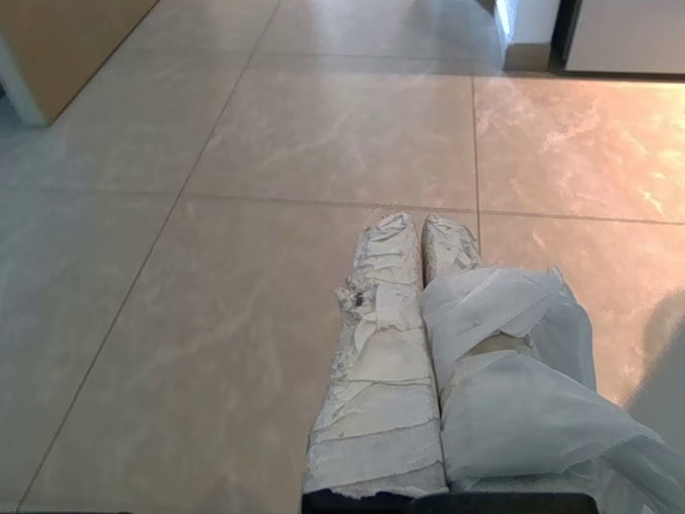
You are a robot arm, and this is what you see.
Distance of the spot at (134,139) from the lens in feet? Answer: Roughly 4.3 ft.
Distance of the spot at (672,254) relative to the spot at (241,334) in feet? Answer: Approximately 2.6 ft.
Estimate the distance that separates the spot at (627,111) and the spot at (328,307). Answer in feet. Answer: Approximately 3.0 ft.
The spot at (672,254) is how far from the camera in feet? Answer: Approximately 3.2 ft.
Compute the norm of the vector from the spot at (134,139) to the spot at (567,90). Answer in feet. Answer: Just about 3.5 ft.
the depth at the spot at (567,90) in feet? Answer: It's about 4.6 ft away.
